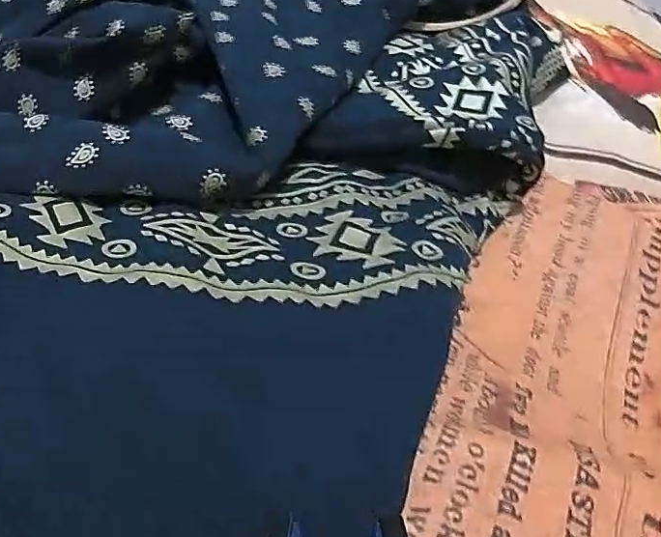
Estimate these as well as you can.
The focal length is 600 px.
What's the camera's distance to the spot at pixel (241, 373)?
About 0.152 meters
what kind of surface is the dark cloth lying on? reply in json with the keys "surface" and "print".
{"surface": "printed fabric, maybe a bedspread", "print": "newspaper-style text"}
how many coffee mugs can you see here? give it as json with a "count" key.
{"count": 0}
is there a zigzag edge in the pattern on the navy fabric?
yes, a pale zigzag edge runs along the patterned band.
